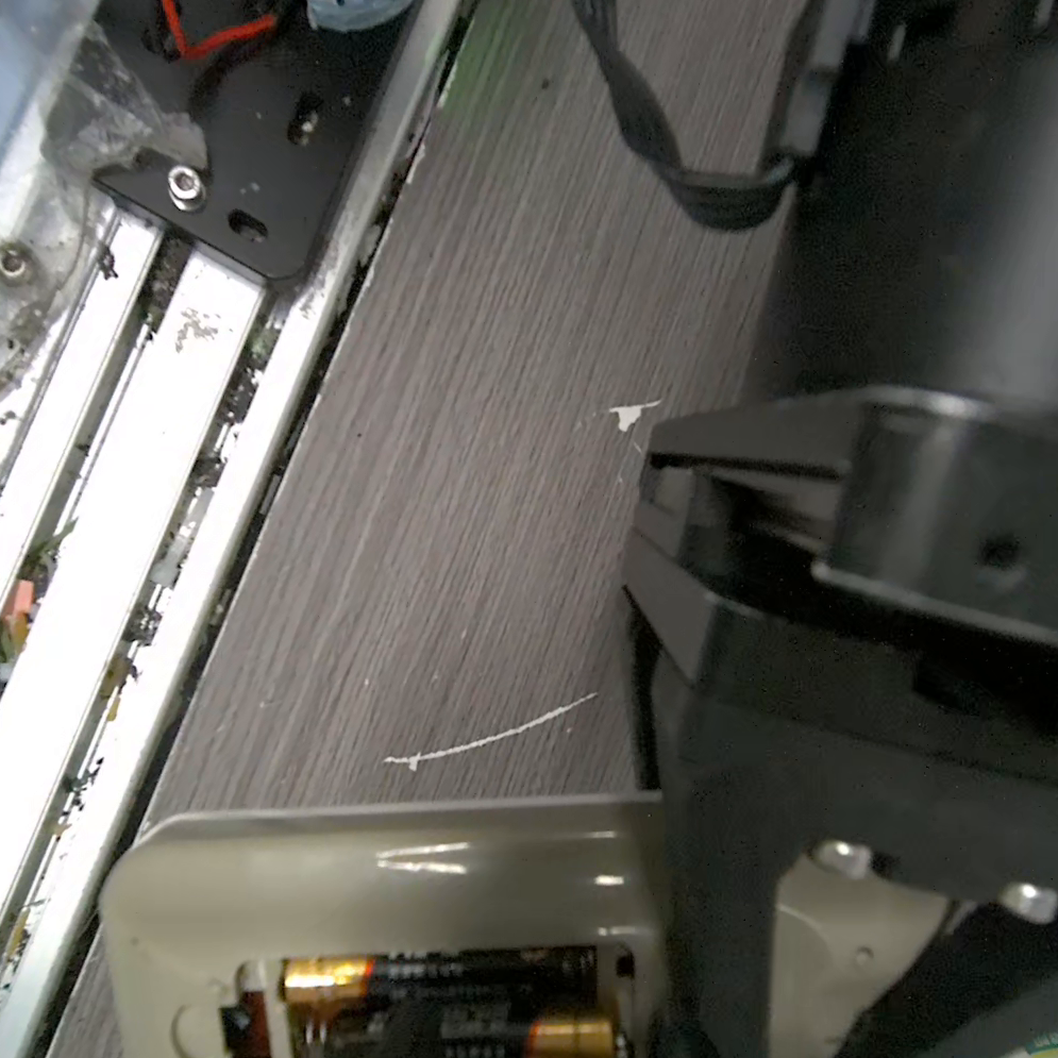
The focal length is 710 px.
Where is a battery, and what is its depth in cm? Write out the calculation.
Location: (486, 973)
Edges: (282, 977), (595, 974)
Apparent span = √((595 − 282)² + (977 − 974)²) = 313 px
Actual span ≈ 4.5 cm
Distance = focal length × actual span / apparent span = 710 × 4.5 / 313 = 10.2 cm
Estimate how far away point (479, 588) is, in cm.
25.1
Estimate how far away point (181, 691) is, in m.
0.22
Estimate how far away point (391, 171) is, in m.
0.23
